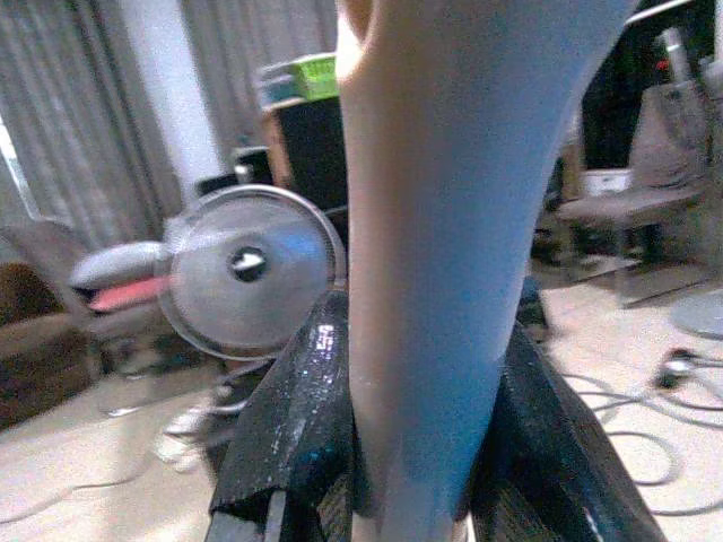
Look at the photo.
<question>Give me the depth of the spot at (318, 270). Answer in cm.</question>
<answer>105.5</answer>
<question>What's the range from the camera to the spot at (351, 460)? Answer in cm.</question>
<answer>5.9</answer>
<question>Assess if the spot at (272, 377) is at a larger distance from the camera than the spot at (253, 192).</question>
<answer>no</answer>
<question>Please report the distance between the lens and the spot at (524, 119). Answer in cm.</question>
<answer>4.3</answer>
